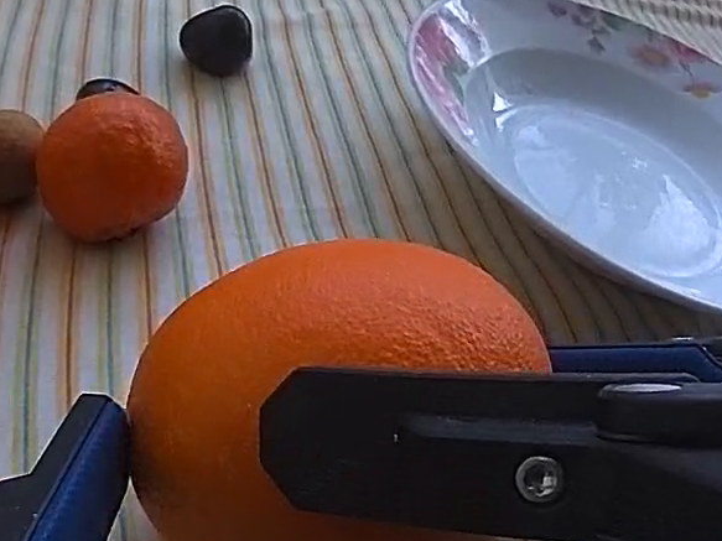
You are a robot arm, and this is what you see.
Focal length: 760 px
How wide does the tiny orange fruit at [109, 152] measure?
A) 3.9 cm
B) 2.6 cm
A)
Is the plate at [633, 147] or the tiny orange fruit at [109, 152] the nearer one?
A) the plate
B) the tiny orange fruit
B)
